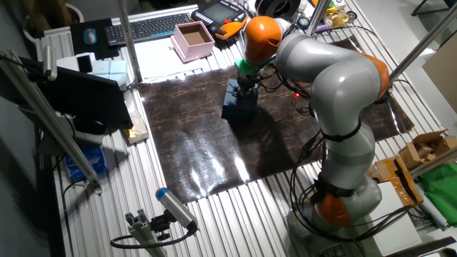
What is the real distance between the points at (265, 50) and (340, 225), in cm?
60.1
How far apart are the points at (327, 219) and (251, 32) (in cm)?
63.1
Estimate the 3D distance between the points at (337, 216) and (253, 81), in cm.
61.7
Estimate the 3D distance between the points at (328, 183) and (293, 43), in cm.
41.9
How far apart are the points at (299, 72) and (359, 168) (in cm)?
31.4
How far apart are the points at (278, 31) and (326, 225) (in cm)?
63.3
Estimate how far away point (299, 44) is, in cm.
92.7
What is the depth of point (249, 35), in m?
1.08
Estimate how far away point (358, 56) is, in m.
0.84
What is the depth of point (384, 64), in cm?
83.2
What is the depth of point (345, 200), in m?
0.92
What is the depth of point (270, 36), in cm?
105.2
